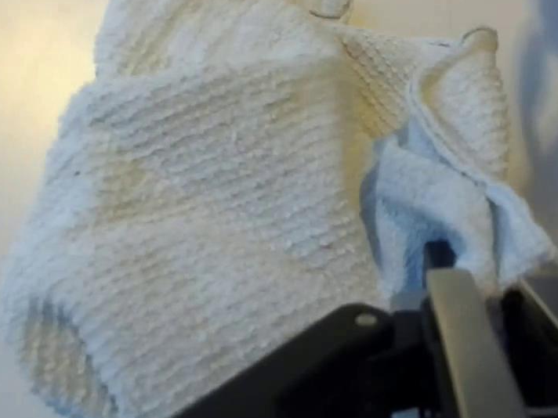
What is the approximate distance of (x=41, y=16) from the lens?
21.2cm

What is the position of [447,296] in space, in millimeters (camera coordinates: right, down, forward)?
(33, 17, 111)

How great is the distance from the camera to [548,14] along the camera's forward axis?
279 mm

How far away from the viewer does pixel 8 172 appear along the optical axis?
20.7cm

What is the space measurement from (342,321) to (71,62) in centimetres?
15.2

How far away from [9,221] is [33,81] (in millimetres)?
49

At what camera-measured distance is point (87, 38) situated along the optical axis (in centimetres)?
21.5

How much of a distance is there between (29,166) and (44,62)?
37 mm

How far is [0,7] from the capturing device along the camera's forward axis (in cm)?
21.0

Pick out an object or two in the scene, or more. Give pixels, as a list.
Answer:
- towel (210, 174)

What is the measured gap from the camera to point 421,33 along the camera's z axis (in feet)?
0.844

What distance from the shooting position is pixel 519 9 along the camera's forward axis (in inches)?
10.77

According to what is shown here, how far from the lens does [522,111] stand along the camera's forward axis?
27.0cm

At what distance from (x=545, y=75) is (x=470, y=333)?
0.733ft

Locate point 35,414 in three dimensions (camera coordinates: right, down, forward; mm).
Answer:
(-79, 68, 205)
